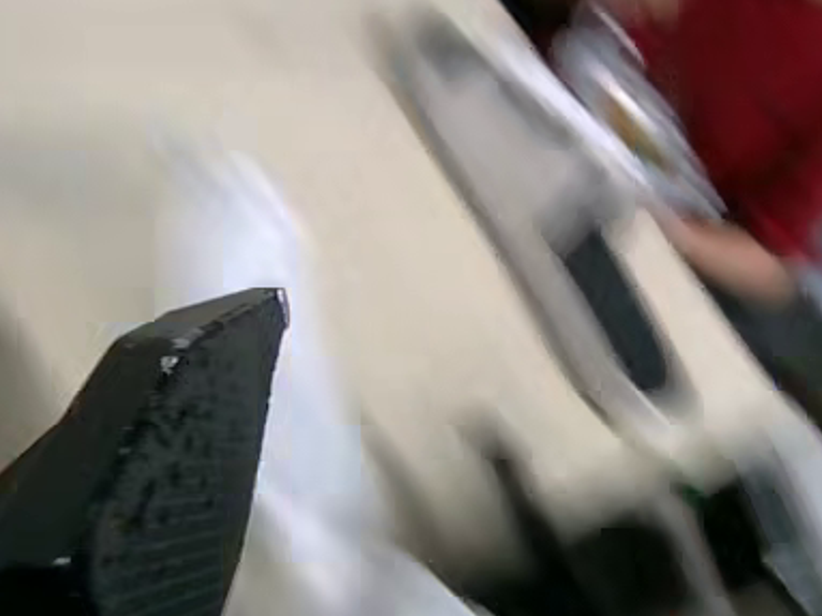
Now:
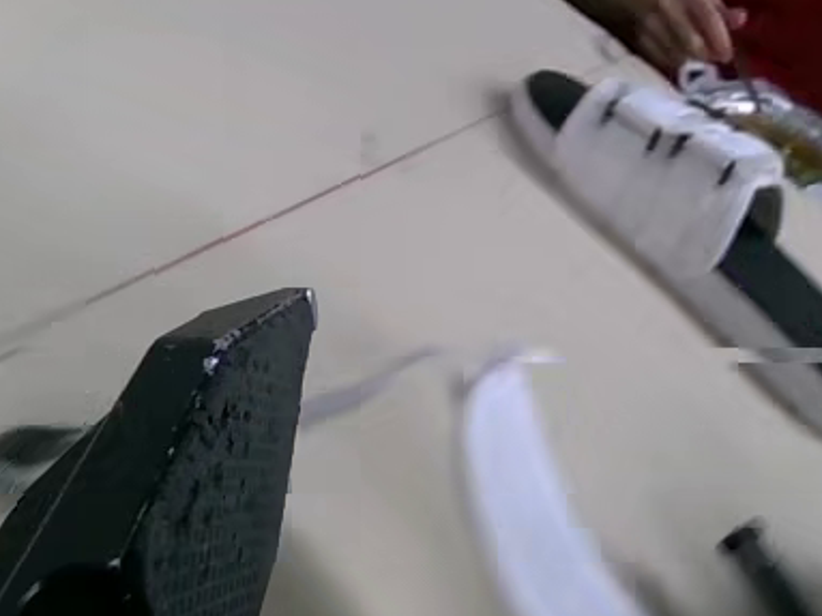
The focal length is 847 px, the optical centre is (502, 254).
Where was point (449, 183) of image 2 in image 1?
[319, 78]
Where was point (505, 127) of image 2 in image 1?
[386, 59]
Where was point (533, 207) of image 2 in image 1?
[394, 129]
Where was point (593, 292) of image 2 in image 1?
[425, 219]
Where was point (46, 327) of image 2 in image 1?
out of view
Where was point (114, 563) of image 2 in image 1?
on the gripper
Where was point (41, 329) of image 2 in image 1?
out of view
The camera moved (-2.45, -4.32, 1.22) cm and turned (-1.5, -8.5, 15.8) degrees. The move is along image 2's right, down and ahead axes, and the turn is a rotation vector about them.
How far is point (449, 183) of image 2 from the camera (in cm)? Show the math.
Match in image 1: (319, 78)
Lens distortion: small
Without the rotation = (319, 78) rotated by (1.5, 8.5, -15.8) degrees = (402, 98)
Disparity in y = 98 - 183 = -85 px
Pixels from centre = 98 - 254 = -156 px
Depth = (focal length * move down - pixels from centre * move ahead) / disparity = (847 * (-4.32) - (-156) * 1.22) / (-85) = (-3659.04 - (-190.32)) / (-85) = -3468.72 / (-85) = 40.8 cm
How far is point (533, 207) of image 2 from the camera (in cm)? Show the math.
Match in image 1: (394, 129)
Lens distortion: small
Without the rotation = (394, 129) rotated by (1.5, 8.5, -15.8) degrees = (486, 125)
Disparity in y = 125 - 207 = -82 px
Pixels from centre = 125 - 254 = -129 px
Depth = (focal length * move down - pixels from centre * move ahead) / disparity = (847 * (-4.32) - (-129) * 1.22) / (-82) = (-3659.04 - (-157.38)) / (-82) = -3501.66 / (-82) = 42.7 cm
